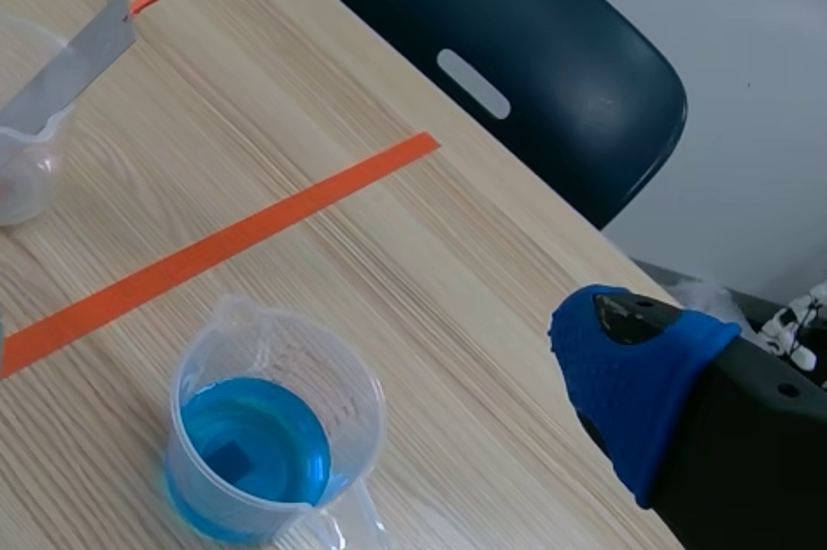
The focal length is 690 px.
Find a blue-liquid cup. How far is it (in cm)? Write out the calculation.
Location: (274, 363)
Endpoints: (217, 538), (379, 386)
Size in the image = √((379 - 217)² + (538 - 386)²) = 222 px
Real size ≈ 10.7 cm
Distance = focal length · real size / size in the image = 690 · 10.7 / 222 = 33.3 cm
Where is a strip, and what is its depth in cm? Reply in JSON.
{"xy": [28, 345], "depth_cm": 35.6}
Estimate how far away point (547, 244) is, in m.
0.556
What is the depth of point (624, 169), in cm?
66.8
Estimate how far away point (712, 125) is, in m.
1.367
